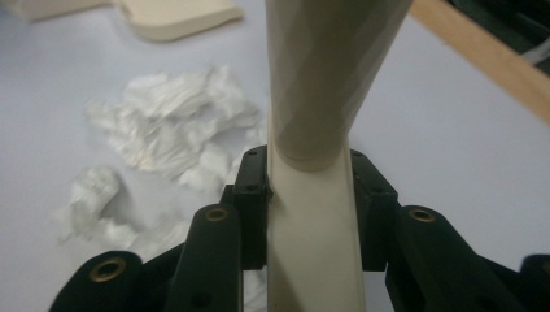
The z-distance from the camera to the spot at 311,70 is 51 millimeters.
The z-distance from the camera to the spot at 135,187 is 184 millimeters.
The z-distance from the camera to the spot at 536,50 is 1259 millimeters.
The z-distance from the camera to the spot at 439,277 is 52 millimeters.
